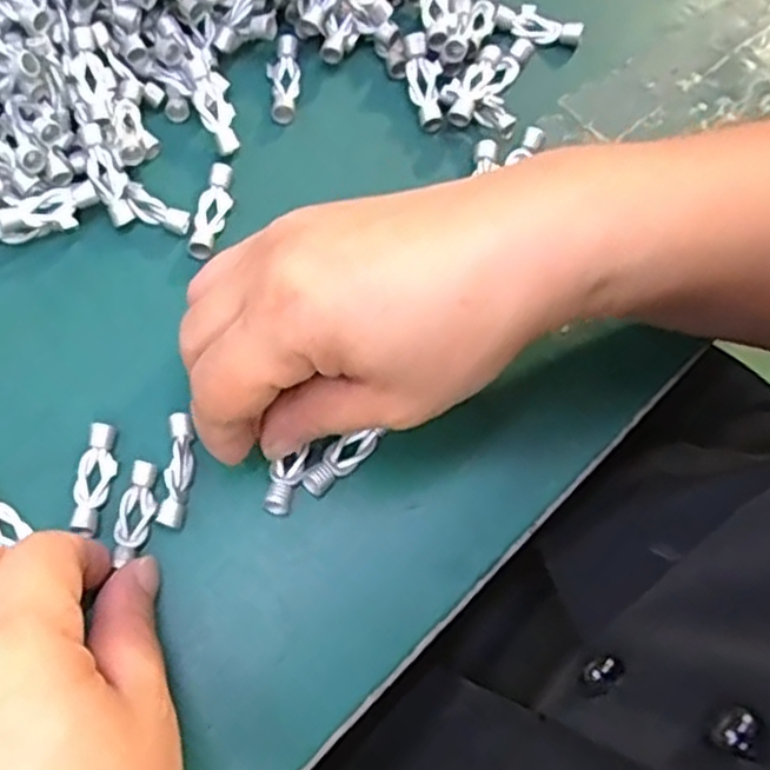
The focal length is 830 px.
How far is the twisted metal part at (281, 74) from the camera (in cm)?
33.1
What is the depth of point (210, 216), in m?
0.306
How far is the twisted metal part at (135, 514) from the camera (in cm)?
27.0
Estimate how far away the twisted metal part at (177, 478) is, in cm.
27.3
